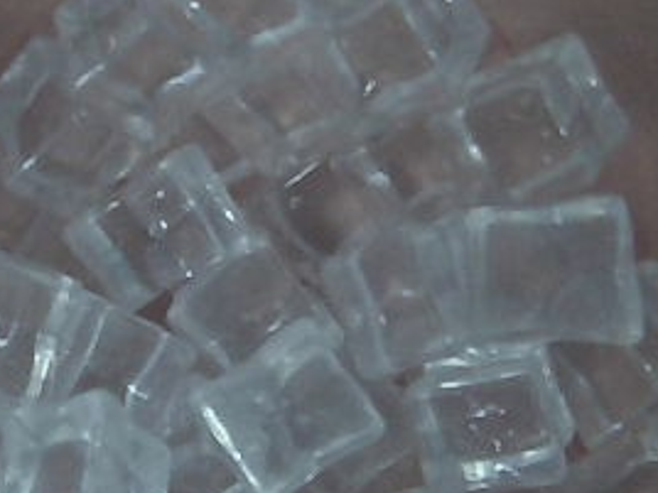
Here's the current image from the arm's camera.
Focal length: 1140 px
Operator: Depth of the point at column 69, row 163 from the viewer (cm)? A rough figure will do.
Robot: 20 cm
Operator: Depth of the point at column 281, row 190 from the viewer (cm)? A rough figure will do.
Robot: 20 cm
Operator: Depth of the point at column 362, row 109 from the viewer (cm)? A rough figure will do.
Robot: 20 cm
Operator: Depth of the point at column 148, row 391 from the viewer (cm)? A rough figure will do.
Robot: 19 cm
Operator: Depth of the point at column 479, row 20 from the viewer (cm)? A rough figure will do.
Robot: 20 cm
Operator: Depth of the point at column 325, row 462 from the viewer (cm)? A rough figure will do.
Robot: 19 cm
